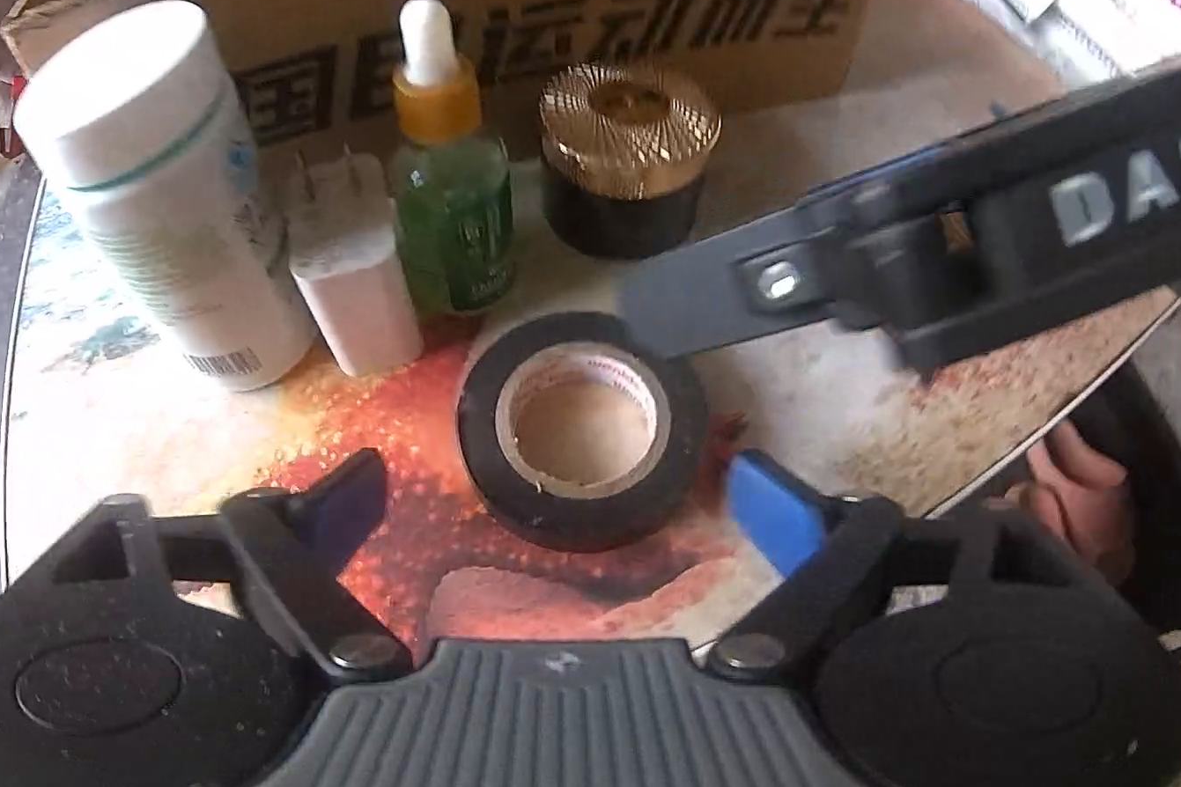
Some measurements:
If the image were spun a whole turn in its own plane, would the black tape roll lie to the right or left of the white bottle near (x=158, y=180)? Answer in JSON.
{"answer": "right"}

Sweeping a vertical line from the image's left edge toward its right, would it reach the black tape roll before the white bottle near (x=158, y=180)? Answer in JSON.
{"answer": "no"}

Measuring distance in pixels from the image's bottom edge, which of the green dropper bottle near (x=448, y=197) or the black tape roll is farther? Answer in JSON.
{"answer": "the green dropper bottle"}

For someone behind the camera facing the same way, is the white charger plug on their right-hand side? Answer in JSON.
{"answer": "no"}

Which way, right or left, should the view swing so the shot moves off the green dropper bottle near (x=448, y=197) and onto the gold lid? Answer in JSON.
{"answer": "right"}

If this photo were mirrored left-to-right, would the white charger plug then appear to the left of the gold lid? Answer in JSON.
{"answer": "no"}

